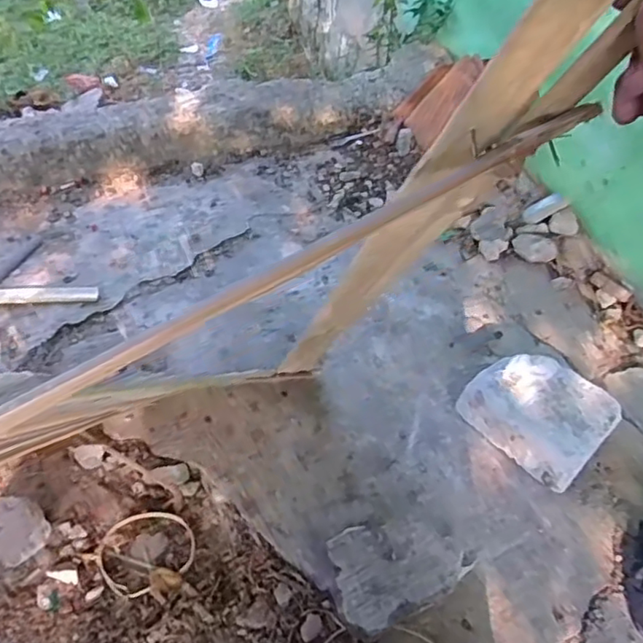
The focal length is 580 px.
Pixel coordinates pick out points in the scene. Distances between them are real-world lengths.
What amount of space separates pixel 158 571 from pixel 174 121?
3.999 ft

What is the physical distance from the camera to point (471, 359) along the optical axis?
1.23 metres

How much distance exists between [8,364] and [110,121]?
789 mm

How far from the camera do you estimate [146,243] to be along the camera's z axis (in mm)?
1387

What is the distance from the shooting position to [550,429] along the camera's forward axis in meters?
0.98

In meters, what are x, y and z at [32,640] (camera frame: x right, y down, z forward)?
(-0.391, 0.431, 0.786)

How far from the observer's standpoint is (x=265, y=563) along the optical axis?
88.8 centimetres

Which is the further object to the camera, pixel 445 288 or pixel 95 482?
pixel 445 288

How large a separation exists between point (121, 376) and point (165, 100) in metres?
0.96

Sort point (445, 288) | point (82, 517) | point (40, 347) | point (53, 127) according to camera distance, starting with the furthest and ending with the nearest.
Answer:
point (53, 127) > point (445, 288) > point (40, 347) > point (82, 517)

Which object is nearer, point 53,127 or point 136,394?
point 136,394

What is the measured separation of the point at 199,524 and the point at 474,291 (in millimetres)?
826

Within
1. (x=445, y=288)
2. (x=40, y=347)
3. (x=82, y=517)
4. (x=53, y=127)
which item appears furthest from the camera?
(x=53, y=127)

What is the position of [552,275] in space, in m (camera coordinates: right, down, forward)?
(0.567, -0.112, 1.429)

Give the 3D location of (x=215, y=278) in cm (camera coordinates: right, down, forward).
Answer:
(-24.3, -9.9, 133.1)

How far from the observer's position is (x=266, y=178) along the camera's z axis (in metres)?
1.62

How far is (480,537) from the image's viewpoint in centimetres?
95.0

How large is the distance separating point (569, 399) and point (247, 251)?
30.98 inches

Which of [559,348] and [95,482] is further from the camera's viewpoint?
[559,348]

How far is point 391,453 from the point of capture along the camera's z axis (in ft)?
3.40

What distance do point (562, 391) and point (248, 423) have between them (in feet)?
1.86

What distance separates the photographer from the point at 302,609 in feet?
2.78

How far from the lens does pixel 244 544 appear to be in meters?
0.91
